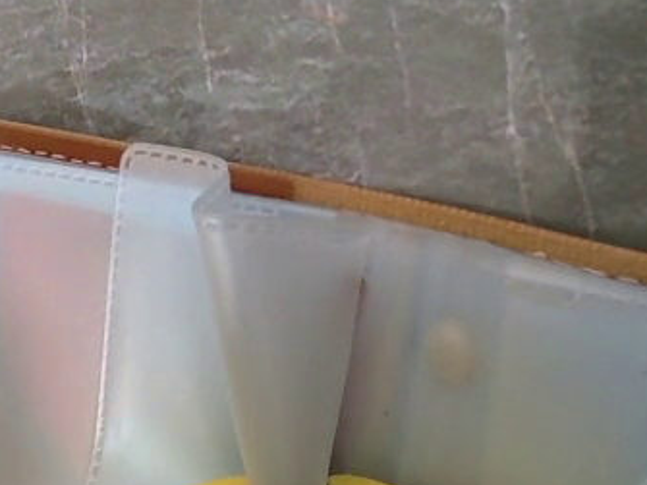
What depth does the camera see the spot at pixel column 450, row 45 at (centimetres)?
That's 8.0 cm.
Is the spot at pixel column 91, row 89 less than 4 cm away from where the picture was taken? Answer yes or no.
No.
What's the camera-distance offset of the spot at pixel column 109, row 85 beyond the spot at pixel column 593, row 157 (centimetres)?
It's 2.4 cm farther away.
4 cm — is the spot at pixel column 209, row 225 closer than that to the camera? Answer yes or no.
No.
